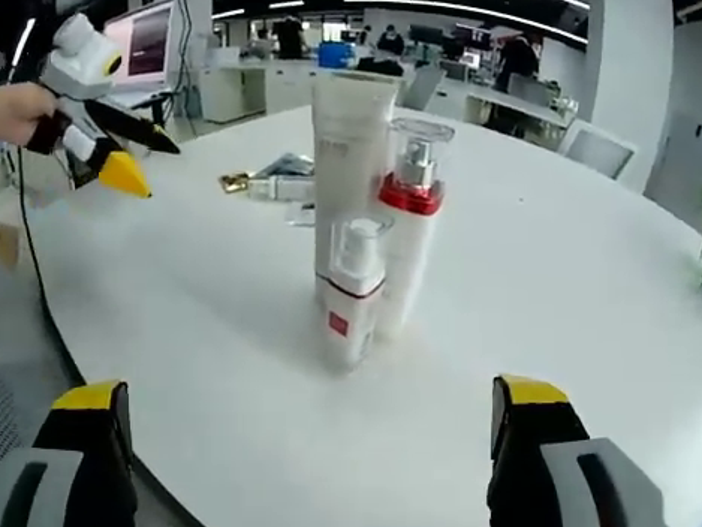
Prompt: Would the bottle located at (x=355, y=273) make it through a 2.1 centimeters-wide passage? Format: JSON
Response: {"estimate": false}

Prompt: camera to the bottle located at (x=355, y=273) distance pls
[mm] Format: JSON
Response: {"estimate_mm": 173}

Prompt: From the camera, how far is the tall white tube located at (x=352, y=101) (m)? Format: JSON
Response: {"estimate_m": 0.18}

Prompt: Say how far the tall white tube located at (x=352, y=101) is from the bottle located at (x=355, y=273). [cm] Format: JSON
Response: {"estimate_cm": 10}

